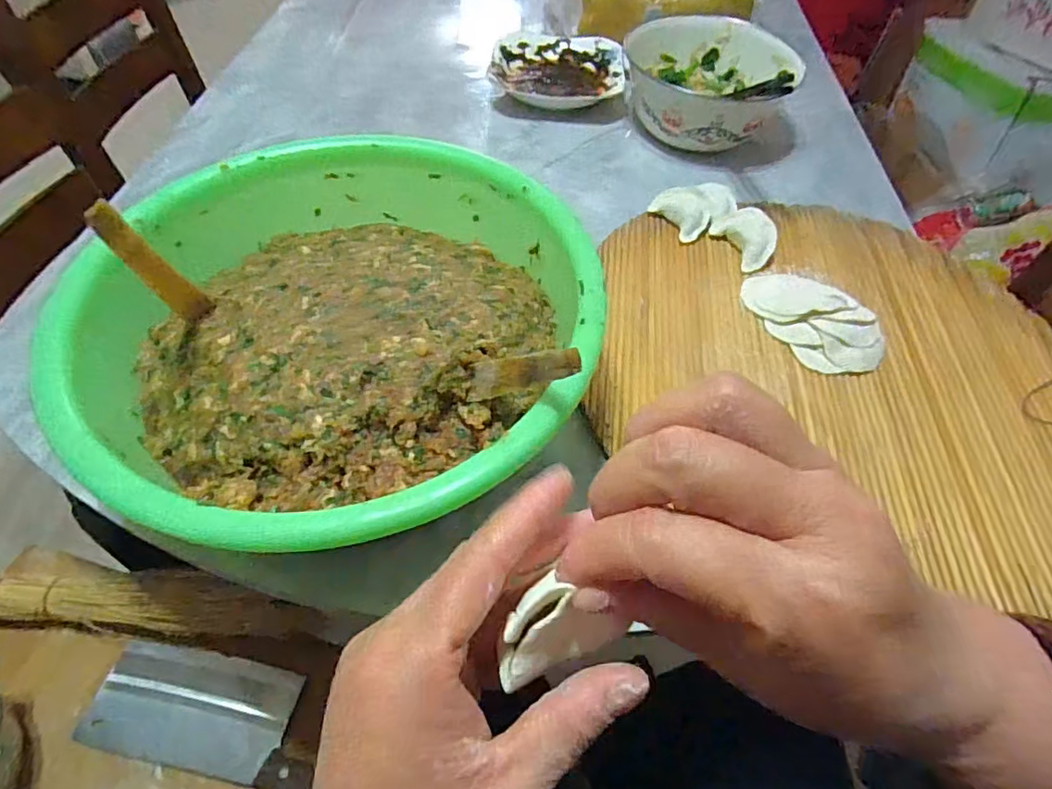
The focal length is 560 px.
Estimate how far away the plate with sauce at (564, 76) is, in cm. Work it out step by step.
Edges: (488, 67), (624, 78)
Physical size ≈ 18.3 cm
Apparent size = √((624 - 488)² + (78 - 67)²) = 136 px
Depth = focal length · physical size / apparent size = 560 · 18.3 / 136 = 75.4 cm
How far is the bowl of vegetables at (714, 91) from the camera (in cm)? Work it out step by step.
Edges: (626, 76), (805, 76)
Physical size ≈ 21.4 cm
Apparent size = 805 - 626 = 179 px
Depth = focal length · physical size / apparent size = 560 · 21.4 / 179 = 66.9 cm
